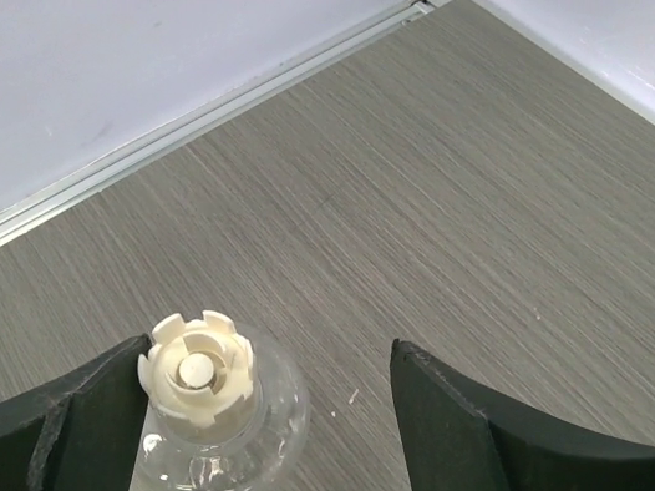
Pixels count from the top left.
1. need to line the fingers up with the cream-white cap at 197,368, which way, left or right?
Left!
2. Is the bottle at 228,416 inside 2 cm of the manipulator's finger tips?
No.
